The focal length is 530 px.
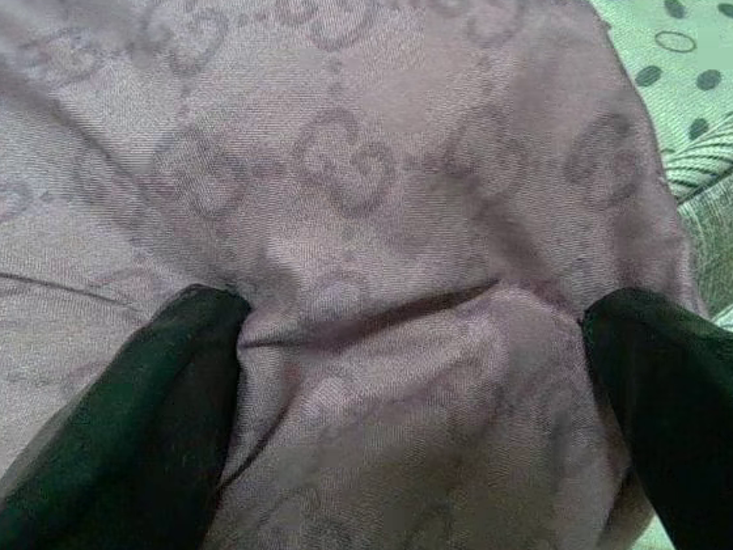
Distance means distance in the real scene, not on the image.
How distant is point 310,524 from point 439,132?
0.204ft

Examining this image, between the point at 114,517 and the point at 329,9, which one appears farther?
the point at 329,9

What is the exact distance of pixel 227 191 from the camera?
0.286 feet

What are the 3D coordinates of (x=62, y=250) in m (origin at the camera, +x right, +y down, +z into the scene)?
(-0.055, -0.004, 0.098)

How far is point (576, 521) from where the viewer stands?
3.57 inches

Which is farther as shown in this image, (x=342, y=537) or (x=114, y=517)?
(x=342, y=537)

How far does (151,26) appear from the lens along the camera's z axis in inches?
3.49

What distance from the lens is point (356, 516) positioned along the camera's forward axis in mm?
80

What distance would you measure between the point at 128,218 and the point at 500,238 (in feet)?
0.215

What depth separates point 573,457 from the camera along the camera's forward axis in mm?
91

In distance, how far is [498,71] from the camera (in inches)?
3.27

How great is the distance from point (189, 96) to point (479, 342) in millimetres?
62

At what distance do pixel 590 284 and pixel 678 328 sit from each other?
0.021m

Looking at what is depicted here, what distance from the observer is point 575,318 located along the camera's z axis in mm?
98

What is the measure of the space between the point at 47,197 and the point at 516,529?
0.101m

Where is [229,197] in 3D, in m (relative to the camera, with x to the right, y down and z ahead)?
(-0.022, -0.013, 0.088)

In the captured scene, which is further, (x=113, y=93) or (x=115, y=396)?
(x=113, y=93)

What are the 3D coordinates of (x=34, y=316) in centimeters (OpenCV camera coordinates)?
(-5.8, 0.7, 9.5)

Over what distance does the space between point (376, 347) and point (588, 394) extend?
40 mm

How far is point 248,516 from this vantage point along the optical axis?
3.19 inches

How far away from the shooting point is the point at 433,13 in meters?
0.084
